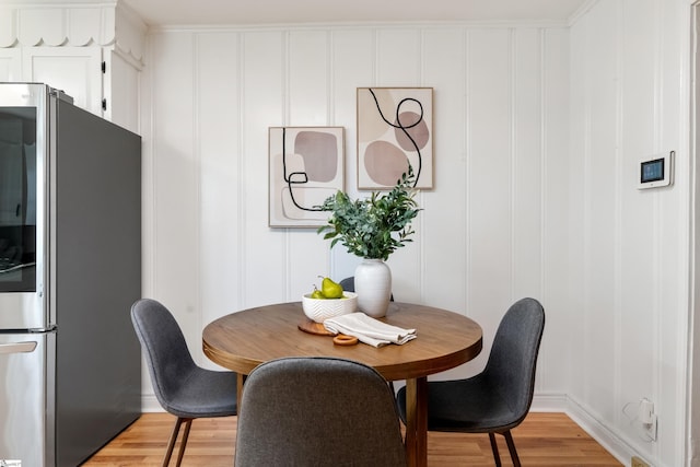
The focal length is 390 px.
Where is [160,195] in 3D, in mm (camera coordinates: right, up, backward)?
(-1261, 254, -2623)

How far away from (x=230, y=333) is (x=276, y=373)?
0.67m

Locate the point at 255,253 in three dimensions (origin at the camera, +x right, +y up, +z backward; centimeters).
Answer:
(-63, -13, -262)

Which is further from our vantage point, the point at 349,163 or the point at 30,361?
the point at 349,163

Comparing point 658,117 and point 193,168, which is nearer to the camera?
point 658,117

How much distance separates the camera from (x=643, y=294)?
1.88 meters

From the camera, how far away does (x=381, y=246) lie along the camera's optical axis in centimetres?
168

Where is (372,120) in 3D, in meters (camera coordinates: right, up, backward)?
(0.15, 0.73, -2.56)

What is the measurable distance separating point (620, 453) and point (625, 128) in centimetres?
166

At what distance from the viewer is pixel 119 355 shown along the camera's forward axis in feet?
7.55

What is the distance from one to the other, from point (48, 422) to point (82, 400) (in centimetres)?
19

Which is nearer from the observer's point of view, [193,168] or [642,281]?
[642,281]

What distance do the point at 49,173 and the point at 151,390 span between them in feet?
5.02

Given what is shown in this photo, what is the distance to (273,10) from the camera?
244 cm

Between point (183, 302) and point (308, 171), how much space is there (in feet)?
3.98

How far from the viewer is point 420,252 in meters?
2.59

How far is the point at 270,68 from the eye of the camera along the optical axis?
2613mm

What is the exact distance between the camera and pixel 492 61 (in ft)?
8.45

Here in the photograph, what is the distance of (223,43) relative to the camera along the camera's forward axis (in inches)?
103

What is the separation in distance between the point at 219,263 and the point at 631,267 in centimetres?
237

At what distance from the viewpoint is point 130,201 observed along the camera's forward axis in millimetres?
2457
